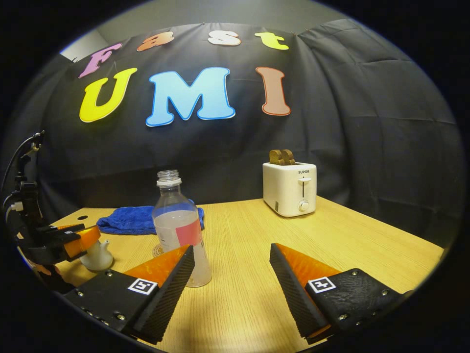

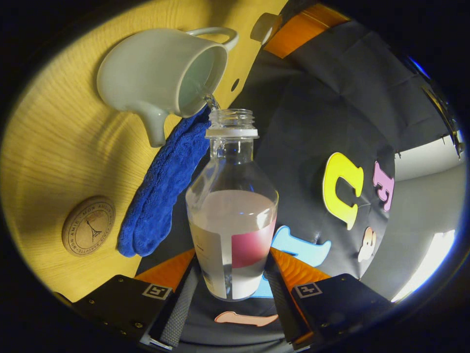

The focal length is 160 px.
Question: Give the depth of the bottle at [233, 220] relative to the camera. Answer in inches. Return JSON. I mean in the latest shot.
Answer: {"value_in": 2.9}

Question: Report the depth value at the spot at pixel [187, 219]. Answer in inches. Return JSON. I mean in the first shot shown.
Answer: {"value_in": 6.4}

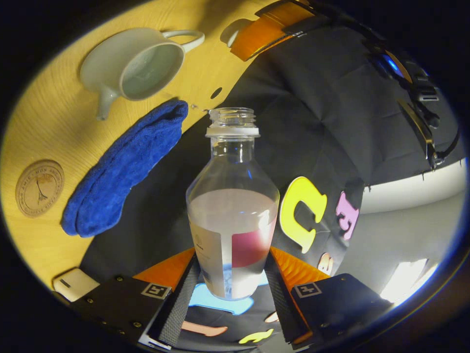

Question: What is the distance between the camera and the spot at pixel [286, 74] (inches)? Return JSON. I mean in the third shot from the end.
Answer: {"value_in": 23.2}

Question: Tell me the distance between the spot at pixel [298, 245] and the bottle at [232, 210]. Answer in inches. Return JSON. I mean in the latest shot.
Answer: {"value_in": 24.2}

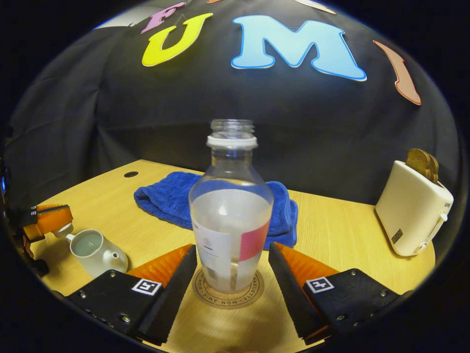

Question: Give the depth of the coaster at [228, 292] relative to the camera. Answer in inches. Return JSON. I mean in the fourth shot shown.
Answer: {"value_in": 4.7}

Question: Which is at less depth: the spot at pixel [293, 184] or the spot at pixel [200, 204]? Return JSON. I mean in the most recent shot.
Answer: {"value": "spot at pixel [200, 204]"}

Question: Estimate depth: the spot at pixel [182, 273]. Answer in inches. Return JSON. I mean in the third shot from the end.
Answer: {"value_in": 3.3}

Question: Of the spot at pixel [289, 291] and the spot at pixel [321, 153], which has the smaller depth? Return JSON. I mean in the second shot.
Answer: {"value": "spot at pixel [289, 291]"}

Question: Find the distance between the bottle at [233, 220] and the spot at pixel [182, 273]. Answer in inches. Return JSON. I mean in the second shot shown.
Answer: {"value_in": 2.5}

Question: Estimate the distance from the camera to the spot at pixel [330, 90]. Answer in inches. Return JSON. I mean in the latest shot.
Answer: {"value_in": 10.3}

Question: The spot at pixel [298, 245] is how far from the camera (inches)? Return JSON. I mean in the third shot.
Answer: {"value_in": 21.3}

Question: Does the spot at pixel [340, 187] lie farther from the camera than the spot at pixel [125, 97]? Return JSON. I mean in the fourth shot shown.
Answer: {"value": false}

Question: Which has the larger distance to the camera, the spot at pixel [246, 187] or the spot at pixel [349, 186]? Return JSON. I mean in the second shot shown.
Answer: {"value": "spot at pixel [349, 186]"}

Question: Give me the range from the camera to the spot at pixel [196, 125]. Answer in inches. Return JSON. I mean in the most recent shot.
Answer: {"value_in": 16.4}

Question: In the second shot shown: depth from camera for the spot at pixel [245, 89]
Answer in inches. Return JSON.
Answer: {"value_in": 21.9}

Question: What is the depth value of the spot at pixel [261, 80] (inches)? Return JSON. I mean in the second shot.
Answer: {"value_in": 21.6}

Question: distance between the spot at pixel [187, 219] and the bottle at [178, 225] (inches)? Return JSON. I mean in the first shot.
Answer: {"value_in": 0.5}

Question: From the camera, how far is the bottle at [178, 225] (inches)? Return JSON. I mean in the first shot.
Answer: {"value_in": 6.2}

